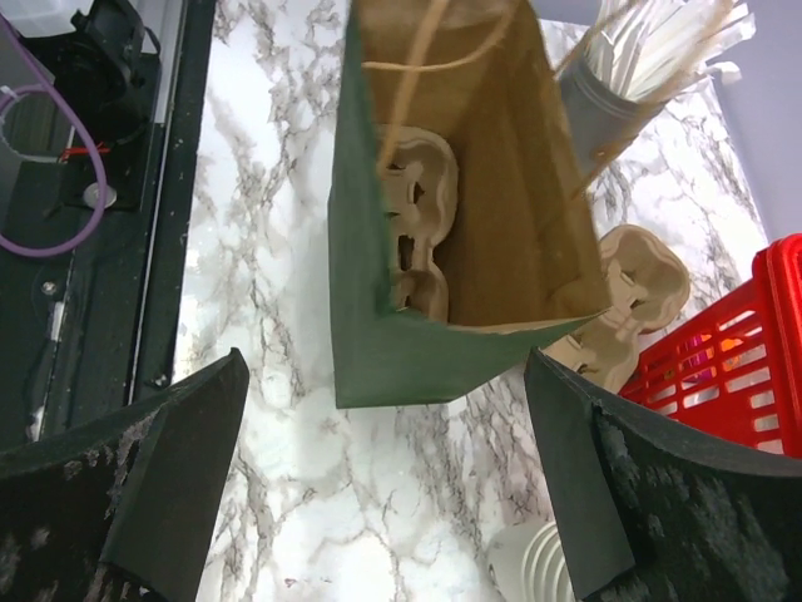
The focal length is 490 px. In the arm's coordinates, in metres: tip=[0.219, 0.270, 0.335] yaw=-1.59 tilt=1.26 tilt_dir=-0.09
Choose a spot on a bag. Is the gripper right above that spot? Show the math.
Bag: pixel (514, 279)
Going straight down, the gripper lands at: (322, 457)
Gap right in the picture ≈ 0.114 m
Gap up in the picture ≈ 0.103 m
Picture right, in the arm's axes = (cos(yaw), sin(yaw)) = (cos(-1.59), sin(-1.59)) = (-0.019, -1.000)
Picture up, in the arm's axes = (-sin(yaw), cos(yaw)) = (1.000, -0.019)
Move = gap right × picture right + gap up × picture up = 0.114 × (-0.019, -1.000) + 0.103 × (1.000, -0.019) = (0.101, -0.116) m
Target = tip + move = (0.219, 0.270) + (0.101, -0.116) = (0.320, 0.154) m
Length of the move = √(0.101² + (-0.116)²) = 0.154 m
Lined up (within 0.02 m)? 0.154 ≥ 0.02, so no
